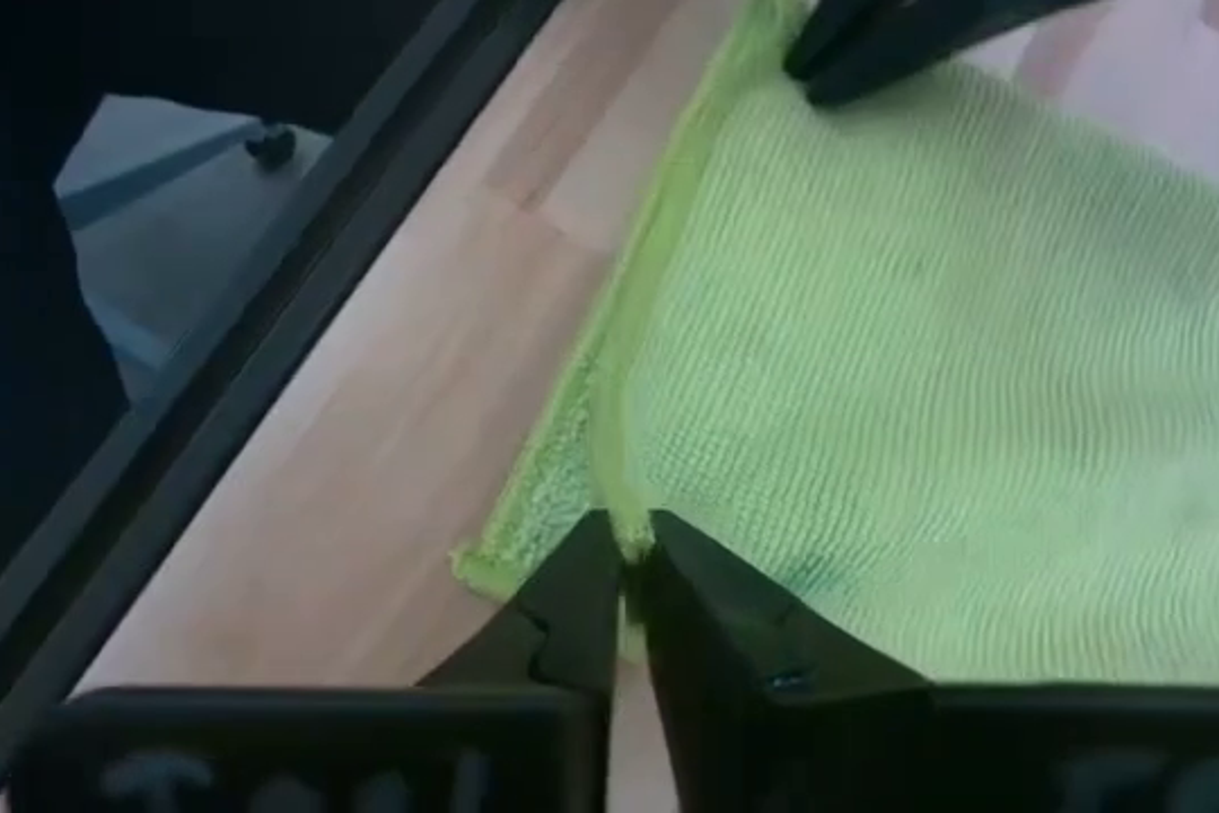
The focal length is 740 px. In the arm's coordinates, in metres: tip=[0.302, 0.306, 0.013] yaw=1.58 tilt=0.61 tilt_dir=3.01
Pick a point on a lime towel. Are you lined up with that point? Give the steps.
Lime towel: pixel (922, 371)
Spot straight below the gripper: (599, 544)
Offset right in the image ≈ 0.065 m
Offset up in the image ≈ 0.034 m
Image right, in the arm's axes = (cos(yaw), sin(yaw)) = (cos(1.58), sin(1.58)) = (-0.009, 1.000)
Image up, in the arm's axes = (-sin(yaw), cos(yaw)) = (-1.000, -0.009)
Move = offset right * image right + offset up * image up = 0.065 * (-0.009, 1.000) + 0.034 * (-1.000, -0.009) = (-0.035, 0.065) m
Goal = tip + move = (0.302, 0.306) + (-0.035, 0.065) = (0.267, 0.371) m
Length of the move = sqrt((-0.035)^2 + 0.065^2) = 0.074 m
Lined up (within 0.02 m)? 0.074 >= 0.02, so no
